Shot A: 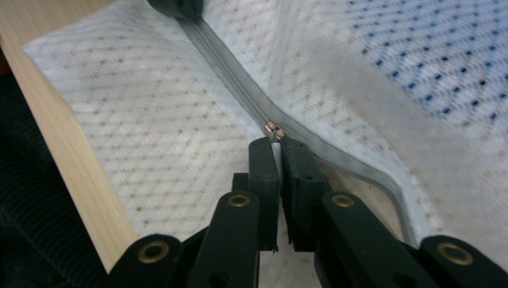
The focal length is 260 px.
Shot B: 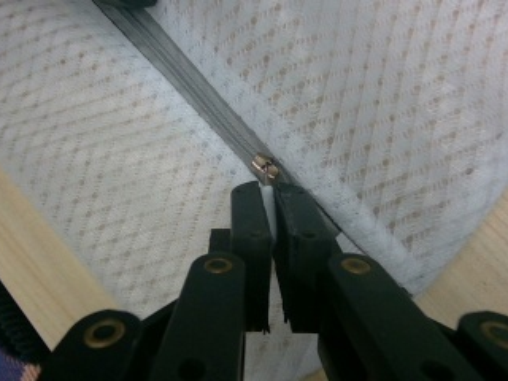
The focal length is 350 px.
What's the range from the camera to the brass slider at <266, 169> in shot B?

That's 4.1 inches.

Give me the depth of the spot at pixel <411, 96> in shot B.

Looks like 4.6 inches.

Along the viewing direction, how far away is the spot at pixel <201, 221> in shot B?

Depth: 4.5 inches.

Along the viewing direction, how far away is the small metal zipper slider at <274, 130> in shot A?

Depth: 4.0 inches.

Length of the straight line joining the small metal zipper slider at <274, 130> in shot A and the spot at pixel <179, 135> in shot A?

approx 1.9 inches

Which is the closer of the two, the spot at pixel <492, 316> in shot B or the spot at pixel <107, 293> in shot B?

I'd say the spot at pixel <492, 316> in shot B.

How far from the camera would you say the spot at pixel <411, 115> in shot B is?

Maybe 4.6 inches.

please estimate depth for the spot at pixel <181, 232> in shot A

Around 4.3 inches.

